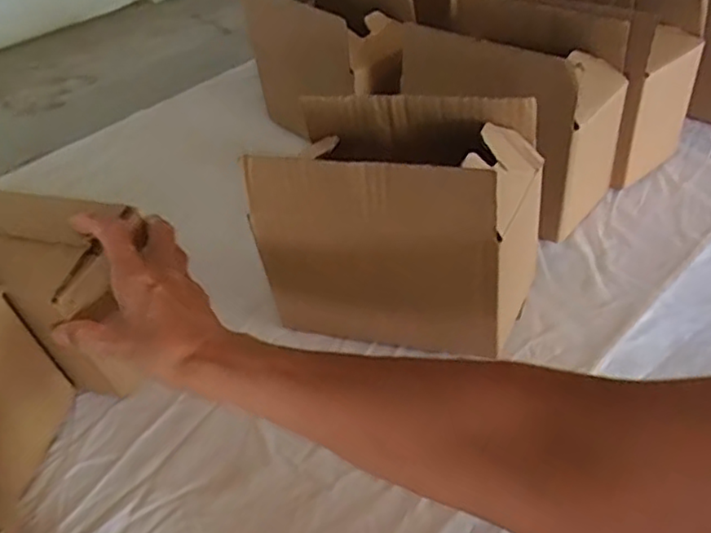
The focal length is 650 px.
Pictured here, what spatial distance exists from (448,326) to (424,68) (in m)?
0.256

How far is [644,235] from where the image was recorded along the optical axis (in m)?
0.585

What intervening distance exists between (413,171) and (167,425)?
25.9cm

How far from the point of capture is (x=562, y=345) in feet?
1.616

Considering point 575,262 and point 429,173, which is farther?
point 575,262

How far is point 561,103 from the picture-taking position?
503mm

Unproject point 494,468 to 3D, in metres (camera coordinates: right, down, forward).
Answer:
(0.061, 0.088, 0.284)

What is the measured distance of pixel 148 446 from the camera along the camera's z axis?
46.5 centimetres

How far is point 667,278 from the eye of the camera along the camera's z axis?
0.534 meters

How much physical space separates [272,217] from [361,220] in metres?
0.065

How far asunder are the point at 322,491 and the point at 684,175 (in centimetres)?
48.3

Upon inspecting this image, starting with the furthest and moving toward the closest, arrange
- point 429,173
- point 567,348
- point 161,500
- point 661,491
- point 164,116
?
point 164,116, point 567,348, point 161,500, point 429,173, point 661,491

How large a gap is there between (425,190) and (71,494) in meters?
0.314

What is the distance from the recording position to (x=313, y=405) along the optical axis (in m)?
0.342

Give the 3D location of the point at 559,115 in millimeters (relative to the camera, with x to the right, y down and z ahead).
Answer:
(161, -119, 511)

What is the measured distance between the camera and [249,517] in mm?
414

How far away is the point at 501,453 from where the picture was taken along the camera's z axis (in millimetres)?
281

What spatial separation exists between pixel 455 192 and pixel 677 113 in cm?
40.9

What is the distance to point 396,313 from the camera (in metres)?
0.472

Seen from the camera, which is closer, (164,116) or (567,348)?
(567,348)

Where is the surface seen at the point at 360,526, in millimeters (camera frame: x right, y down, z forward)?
(3, 160, 399)

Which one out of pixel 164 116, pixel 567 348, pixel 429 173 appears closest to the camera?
pixel 429 173

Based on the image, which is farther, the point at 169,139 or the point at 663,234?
the point at 169,139
